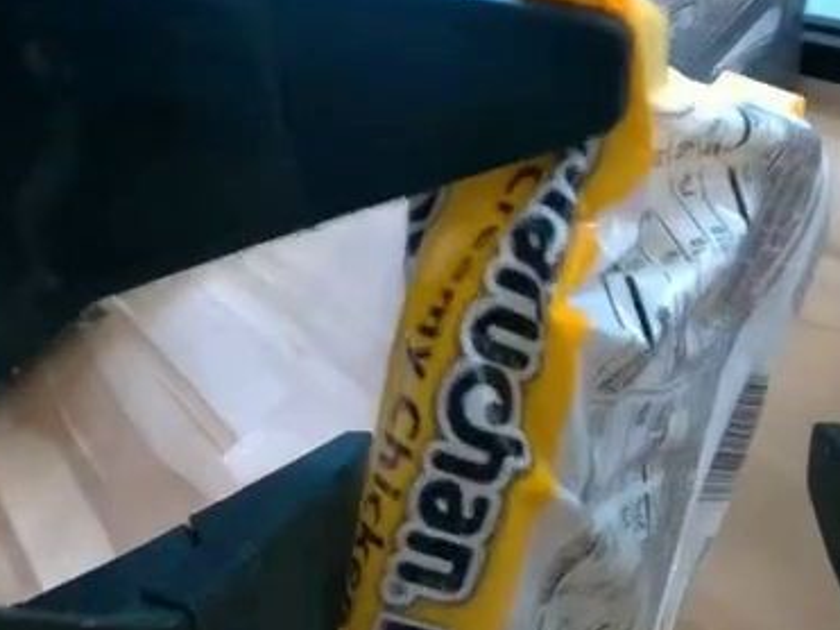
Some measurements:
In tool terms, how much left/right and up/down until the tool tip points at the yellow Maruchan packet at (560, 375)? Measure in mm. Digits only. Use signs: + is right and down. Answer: [-7, -23]
